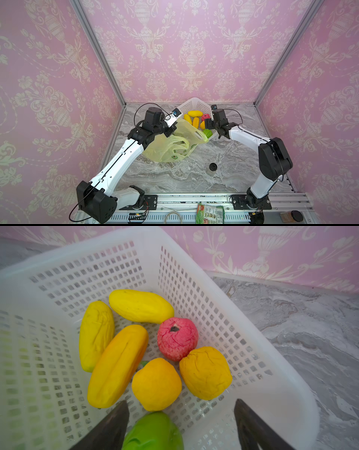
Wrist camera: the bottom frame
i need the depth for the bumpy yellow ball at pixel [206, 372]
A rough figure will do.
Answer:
6 in.
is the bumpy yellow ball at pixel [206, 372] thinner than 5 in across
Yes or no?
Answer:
Yes.
